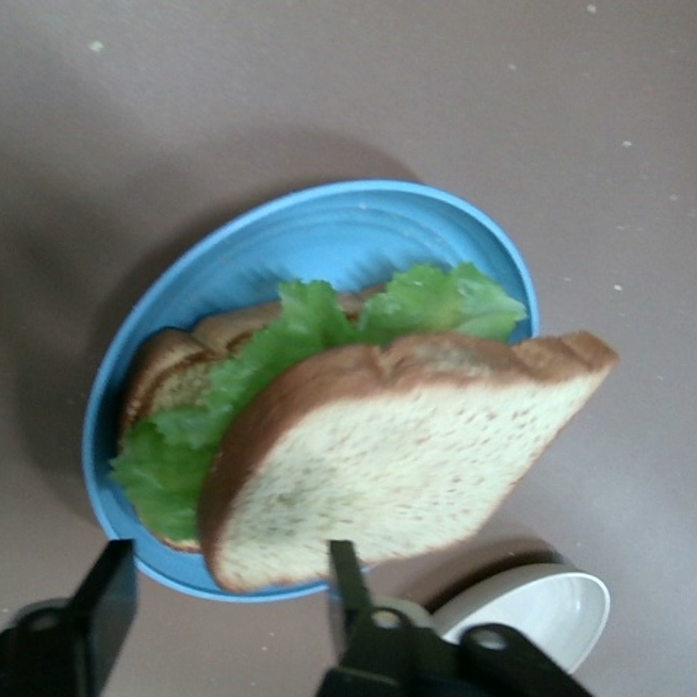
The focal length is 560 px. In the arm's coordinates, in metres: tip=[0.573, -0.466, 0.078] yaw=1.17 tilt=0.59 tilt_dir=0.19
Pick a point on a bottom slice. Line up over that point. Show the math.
Bottom slice: at (167, 371)
Spot straight below the gripper: (229, 563)
Offset right in the picture ≈ -0.002 m
Offset up in the picture ≈ 0.034 m
Picture right, in the arm's axes = (cos(yaw), sin(yaw)) = (cos(1.17), sin(1.17)) = (0.390, 0.921)
Picture up, in the arm's axes = (-sin(yaw), cos(yaw)) = (-0.921, 0.390)
Move = offset right × picture right + offset up × picture up = -0.002 × (0.390, 0.921) + 0.034 × (-0.921, 0.390) = (-0.032, 0.011) m
Target = tip + move = (0.573, -0.466) + (-0.032, 0.011) = (0.541, -0.455) m
Distance to move = √((-0.032)² + 0.011²) = 0.034 m
Lined up before moving (within 0.02 m)? 0.034 ≥ 0.02, so no
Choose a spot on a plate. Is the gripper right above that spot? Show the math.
Plate: at (378, 240)
Spot straight below the gripper: (229, 563)
Offset right in the picture ≈ 0.086 m
Offset up in the picture ≈ 0.060 m
Picture right, in the arm's axes = (cos(yaw), sin(yaw)) = (cos(1.17), sin(1.17)) = (0.390, 0.921)
Picture up, in the arm's axes = (-sin(yaw), cos(yaw)) = (-0.921, 0.390)
Move = offset right × picture right + offset up × picture up = 0.086 × (0.390, 0.921) + 0.060 × (-0.921, 0.390) = (-0.022, 0.103) m
Target = tip + move = (0.573, -0.466) + (-0.022, 0.103) = (0.551, -0.363) m
Distance to move = √((-0.022)² + 0.103²) = 0.105 m
Lined up (within 0.02 m)? 0.105 ≥ 0.02, so no
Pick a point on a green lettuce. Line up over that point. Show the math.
Green lettuce: at (233, 392)
Spot straight below the gripper: (229, 563)
Offset right in the picture ≈ 0.012 m
Offset up in the picture ≈ 0.041 m
Picture right, in the arm's axes = (cos(yaw), sin(yaw)) = (cos(1.17), sin(1.17)) = (0.390, 0.921)
Picture up, in the arm's axes = (-sin(yaw), cos(yaw)) = (-0.921, 0.390)
Move = offset right × picture right + offset up × picture up = 0.012 × (0.390, 0.921) + 0.041 × (-0.921, 0.390) = (-0.033, 0.027) m
Target = tip + move = (0.573, -0.466) + (-0.033, 0.027) = (0.540, -0.439) m
Distance to move = √((-0.033)² + 0.027²) = 0.043 m
Lined up before moving (within 0.02 m)? 0.043 ≥ 0.02, so no
